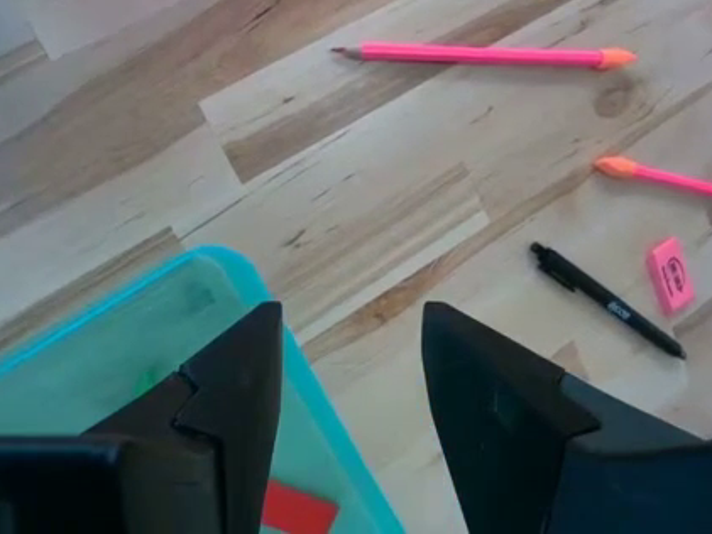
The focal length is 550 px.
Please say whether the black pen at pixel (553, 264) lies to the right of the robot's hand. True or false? True
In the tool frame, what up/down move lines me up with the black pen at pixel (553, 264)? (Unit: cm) 7.1 down
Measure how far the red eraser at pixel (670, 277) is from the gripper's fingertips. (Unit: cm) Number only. 32.7
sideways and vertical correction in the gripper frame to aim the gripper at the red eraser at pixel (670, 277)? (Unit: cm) 22.0 to the right, then 9.0 down
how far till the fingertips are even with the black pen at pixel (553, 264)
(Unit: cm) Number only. 20.1
